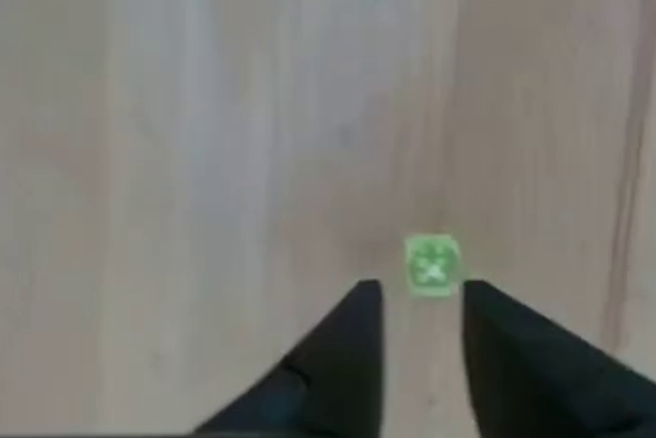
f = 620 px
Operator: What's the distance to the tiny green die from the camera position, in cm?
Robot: ~16.8 centimetres
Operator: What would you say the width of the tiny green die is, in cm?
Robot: ~1.5 centimetres
